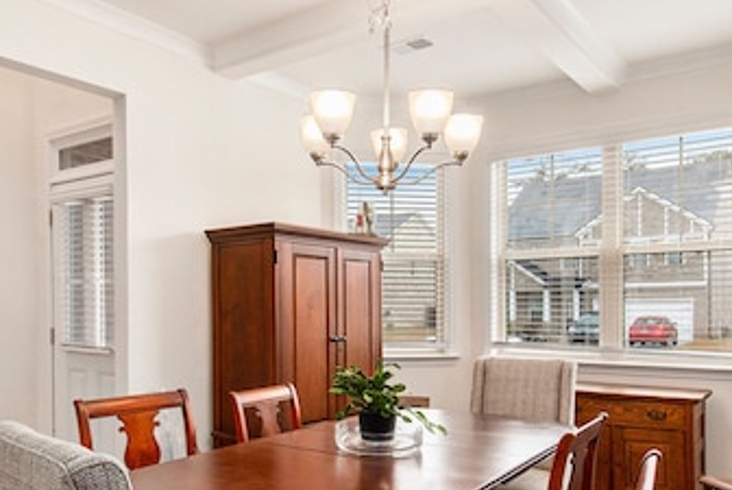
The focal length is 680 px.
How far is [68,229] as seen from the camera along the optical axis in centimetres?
471

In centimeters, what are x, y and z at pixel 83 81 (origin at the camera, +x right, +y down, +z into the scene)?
(-144, -82, 353)

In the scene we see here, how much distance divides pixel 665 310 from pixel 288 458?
125 inches

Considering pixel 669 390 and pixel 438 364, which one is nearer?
pixel 669 390

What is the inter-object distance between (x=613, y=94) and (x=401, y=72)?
56.7 inches

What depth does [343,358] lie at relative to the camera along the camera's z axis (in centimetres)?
418

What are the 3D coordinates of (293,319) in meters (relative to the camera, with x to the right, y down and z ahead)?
(-0.42, 0.43, 3.80)

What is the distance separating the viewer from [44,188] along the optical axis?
4829mm

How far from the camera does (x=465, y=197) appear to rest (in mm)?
5263

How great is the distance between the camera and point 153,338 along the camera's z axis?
371cm

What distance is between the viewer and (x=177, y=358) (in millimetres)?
3834

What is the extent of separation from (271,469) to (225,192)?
246 centimetres

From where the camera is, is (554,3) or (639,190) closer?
(554,3)

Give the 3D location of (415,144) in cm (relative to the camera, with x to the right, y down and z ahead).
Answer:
(38, -76, 543)

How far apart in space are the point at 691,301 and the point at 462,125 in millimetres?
2556

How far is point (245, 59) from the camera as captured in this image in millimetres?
4051

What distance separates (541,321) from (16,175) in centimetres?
389

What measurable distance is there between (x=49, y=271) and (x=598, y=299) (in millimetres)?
3877

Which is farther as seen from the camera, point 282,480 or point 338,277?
point 338,277

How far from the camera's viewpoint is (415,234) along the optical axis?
5.28 metres

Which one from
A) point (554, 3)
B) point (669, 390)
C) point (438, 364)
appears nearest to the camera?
point (554, 3)

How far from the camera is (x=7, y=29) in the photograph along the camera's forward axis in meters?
3.21

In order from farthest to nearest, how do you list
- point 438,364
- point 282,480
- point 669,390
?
1. point 438,364
2. point 669,390
3. point 282,480
